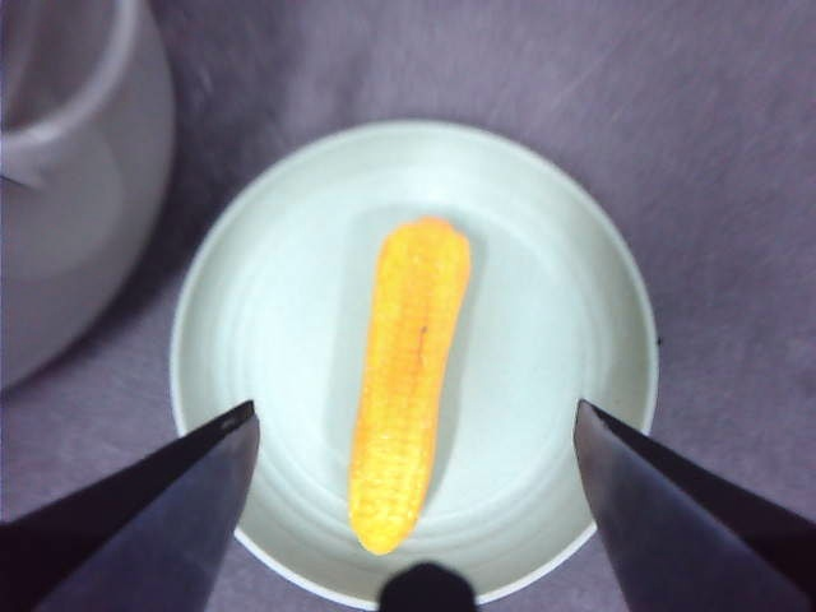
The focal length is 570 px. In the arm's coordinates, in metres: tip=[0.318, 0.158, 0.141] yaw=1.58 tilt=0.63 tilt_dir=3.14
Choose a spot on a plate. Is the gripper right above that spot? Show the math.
Plate: pixel (561, 268)
Where the gripper would land: (413, 431)
Offset right in the picture ≈ 0.067 m
Offset up in the picture ≈ 0.073 m
Picture right, in the arm's axes = (cos(yaw), sin(yaw)) = (cos(1.58), sin(1.58)) = (-0.009, 1.000)
Picture up, in the arm's axes = (-sin(yaw), cos(yaw)) = (-1.000, -0.009)
Move = offset right × picture right + offset up × picture up = 0.067 × (-0.009, 1.000) + 0.073 × (-1.000, -0.009) = (-0.074, 0.066) m
Target = tip + move = (0.318, 0.158) + (-0.074, 0.066) = (0.244, 0.224) m
Distance to move = √((-0.074)² + 0.066²) = 0.099 m
Lined up (within 0.02 m)? 0.099 ≥ 0.02, so no
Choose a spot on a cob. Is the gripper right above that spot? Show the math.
Cob: pixel (409, 383)
Where the gripper would land: (413, 431)
Offset right in the picture ≈ -0.002 m
Offset up in the picture ≈ 0.018 m
Picture right, in the arm's axes = (cos(yaw), sin(yaw)) = (cos(1.58), sin(1.58)) = (-0.009, 1.000)
Picture up, in the arm's axes = (-sin(yaw), cos(yaw)) = (-1.000, -0.009)
Move = offset right × picture right + offset up × picture up = -0.002 × (-0.009, 1.000) + 0.018 × (-1.000, -0.009) = (-0.018, -0.002) m
Target = tip + move = (0.318, 0.158) + (-0.018, -0.002) = (0.300, 0.156) m
Distance to move = √((-0.018)² + (-0.002)²) = 0.018 m
Lined up (within 0.02 m)? 0.018 < 0.02, so yes
